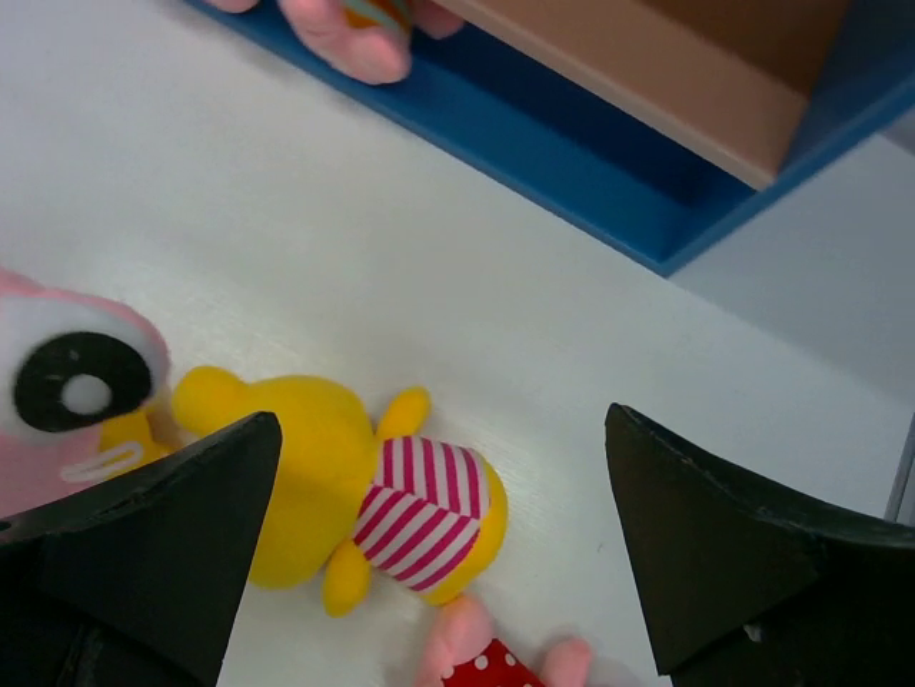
Side to side, the width of the red-striped shirt at pixel x=426, y=500 is about 6.3 cm.
